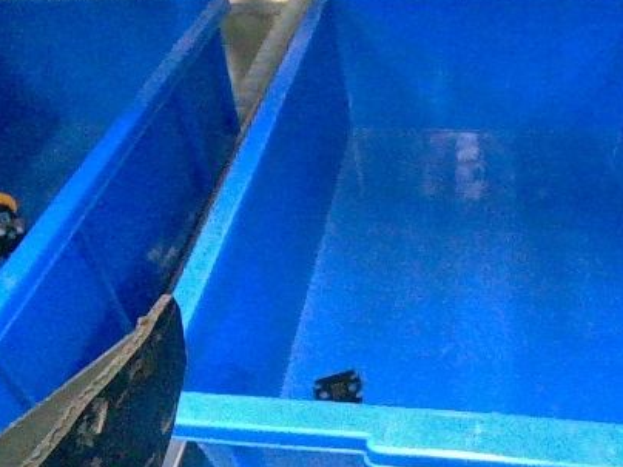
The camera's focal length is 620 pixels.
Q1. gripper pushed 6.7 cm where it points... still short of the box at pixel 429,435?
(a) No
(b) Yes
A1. b

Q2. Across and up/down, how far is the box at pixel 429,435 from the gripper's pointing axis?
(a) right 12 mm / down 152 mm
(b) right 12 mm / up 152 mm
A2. a

